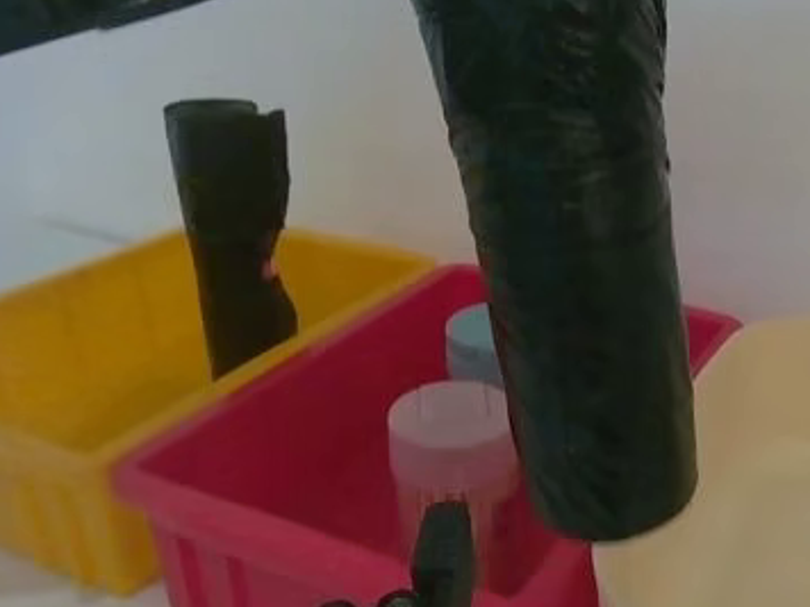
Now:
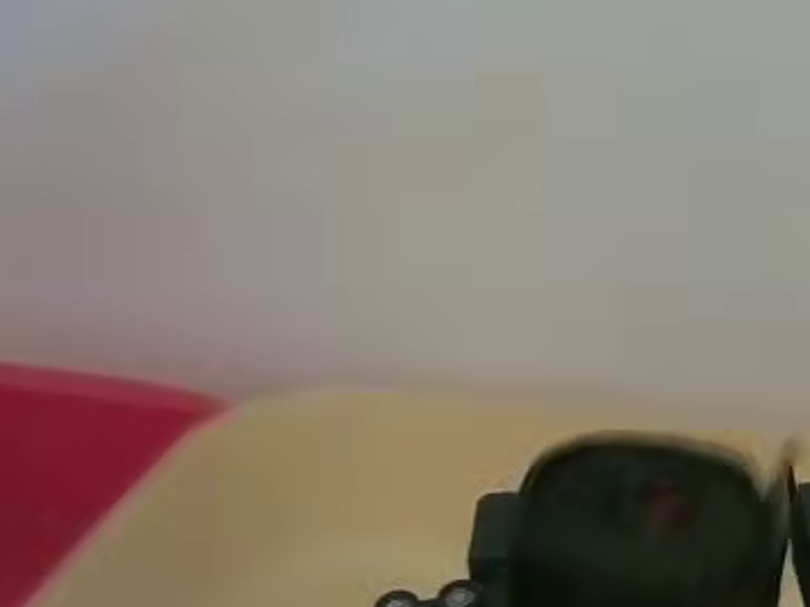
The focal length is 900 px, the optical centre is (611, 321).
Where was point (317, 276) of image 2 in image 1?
[695, 222]
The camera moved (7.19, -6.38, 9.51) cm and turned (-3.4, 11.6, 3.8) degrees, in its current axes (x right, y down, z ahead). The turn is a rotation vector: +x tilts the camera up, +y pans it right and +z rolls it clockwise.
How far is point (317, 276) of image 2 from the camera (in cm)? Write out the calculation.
Match in image 1: (695, 222)
Lens distortion: small
With the camera's turn undone = (695, 222) rotated by (3.4, -11.6, -3.8) degrees = (504, 168)
Parallax in x = 504 - 317 = 187 px
Pixels from centre = 504 - 611 = -107 px
Depth = (focal length × move right - pixels from centre × move ahead) / parallax = (900 × 7.19 - (-107) × 9.51) / 187 = (6471 - (-1017.57)) / 187 = 7488.57 / 187 = 40.0 cm
